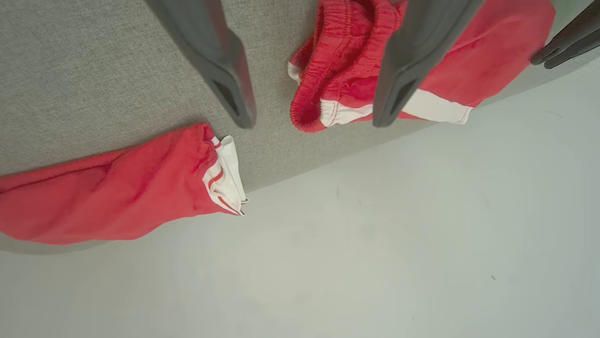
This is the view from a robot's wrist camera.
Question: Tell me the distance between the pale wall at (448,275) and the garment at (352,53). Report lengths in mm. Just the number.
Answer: 445

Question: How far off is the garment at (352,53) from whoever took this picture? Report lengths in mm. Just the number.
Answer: 189

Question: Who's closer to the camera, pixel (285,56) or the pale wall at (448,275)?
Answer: pixel (285,56)

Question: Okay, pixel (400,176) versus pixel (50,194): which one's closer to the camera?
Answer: pixel (50,194)

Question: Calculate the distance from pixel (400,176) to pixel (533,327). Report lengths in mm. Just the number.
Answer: 312

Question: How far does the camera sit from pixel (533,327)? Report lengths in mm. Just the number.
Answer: 456

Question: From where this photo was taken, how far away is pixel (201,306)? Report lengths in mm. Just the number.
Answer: 474

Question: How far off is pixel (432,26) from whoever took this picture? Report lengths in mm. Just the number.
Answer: 65

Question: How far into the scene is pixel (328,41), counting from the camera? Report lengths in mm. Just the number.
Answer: 177

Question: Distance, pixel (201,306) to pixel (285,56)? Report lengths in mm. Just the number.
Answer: 418

